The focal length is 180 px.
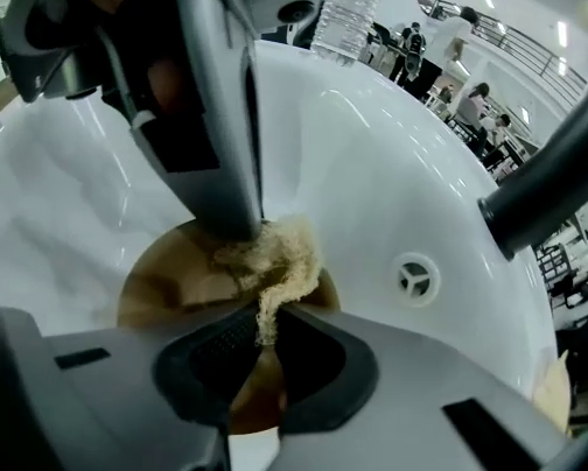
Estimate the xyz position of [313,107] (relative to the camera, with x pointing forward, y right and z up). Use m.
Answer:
(0.131, 0.020, 0.111)

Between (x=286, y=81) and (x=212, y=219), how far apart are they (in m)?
0.158

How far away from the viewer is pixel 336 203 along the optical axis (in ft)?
0.422

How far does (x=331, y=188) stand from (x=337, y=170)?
0.015 meters

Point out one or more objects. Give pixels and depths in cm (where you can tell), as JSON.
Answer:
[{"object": "brown bowl", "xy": [160, 285]}, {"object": "white sink basin", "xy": [387, 190], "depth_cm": 10.4}]

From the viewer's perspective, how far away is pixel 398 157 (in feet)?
0.342

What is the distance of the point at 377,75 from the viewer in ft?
0.516

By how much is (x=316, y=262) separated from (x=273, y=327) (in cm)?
4.9

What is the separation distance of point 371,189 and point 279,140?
9.9 cm

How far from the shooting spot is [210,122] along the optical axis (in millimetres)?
32

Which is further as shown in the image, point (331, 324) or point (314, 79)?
point (314, 79)

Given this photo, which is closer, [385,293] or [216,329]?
[216,329]

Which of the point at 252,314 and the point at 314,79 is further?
the point at 314,79

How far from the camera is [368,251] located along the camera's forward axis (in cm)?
10.6

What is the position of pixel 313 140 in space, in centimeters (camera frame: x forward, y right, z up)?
(14.1, 1.8, 8.3)

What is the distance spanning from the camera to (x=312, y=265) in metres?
0.114

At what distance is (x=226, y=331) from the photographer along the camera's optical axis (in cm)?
7.3

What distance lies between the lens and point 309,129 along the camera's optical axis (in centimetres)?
13.9
